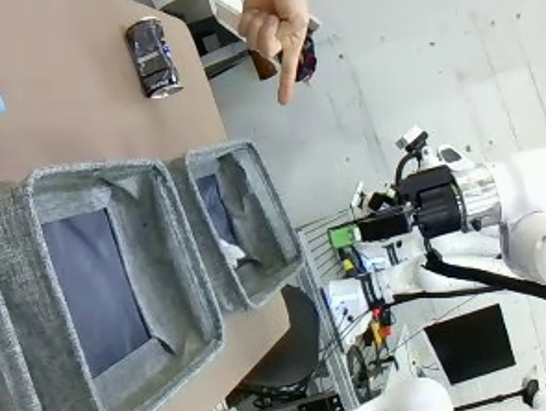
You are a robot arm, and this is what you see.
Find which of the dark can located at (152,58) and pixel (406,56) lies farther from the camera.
Pixel (406,56).
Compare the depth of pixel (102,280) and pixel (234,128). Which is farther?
Pixel (234,128).
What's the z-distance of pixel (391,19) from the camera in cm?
373 cm.
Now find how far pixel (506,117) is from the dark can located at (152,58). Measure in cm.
308 cm.
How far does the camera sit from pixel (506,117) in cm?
362 cm.
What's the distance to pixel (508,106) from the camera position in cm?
362 cm.
